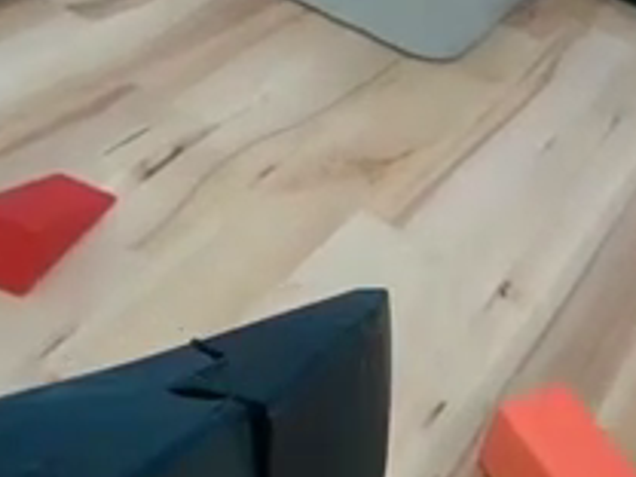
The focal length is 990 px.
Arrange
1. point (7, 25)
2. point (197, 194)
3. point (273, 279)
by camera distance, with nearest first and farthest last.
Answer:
1. point (273, 279)
2. point (197, 194)
3. point (7, 25)

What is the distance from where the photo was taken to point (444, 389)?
14.61 inches

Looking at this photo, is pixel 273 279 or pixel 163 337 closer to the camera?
pixel 163 337

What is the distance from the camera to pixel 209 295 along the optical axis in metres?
0.387

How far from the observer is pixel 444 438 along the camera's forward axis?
0.354 m

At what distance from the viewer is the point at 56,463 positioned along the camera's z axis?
0.180 ft

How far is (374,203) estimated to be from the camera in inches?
17.50

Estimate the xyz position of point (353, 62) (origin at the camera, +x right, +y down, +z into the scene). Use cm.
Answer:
(2.0, -9.5, 53.1)

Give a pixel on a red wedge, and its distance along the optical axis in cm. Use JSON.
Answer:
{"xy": [29, 230], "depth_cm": 36.6}

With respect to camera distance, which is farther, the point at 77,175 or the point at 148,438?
the point at 77,175

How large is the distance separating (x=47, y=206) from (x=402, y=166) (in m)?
0.164

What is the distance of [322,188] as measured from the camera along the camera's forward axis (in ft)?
1.462

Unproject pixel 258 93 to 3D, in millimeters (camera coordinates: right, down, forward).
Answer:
(-28, -72, 492)

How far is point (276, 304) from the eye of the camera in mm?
390

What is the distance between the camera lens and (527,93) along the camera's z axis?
1.766ft

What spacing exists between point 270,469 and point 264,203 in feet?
1.195

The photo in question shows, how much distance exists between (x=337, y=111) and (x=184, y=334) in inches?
6.55
